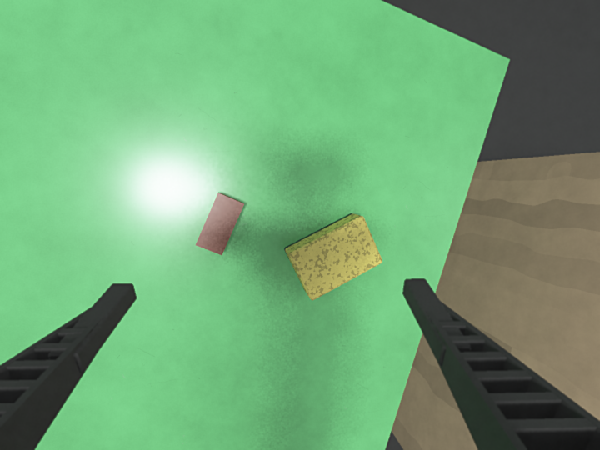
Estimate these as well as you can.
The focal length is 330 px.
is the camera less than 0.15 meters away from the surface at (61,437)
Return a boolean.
false

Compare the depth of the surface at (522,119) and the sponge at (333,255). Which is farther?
the surface at (522,119)

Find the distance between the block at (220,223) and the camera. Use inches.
13.2 inches

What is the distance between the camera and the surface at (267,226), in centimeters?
36.4 centimeters

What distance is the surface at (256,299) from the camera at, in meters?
0.372 meters

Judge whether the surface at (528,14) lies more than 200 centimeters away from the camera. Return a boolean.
false

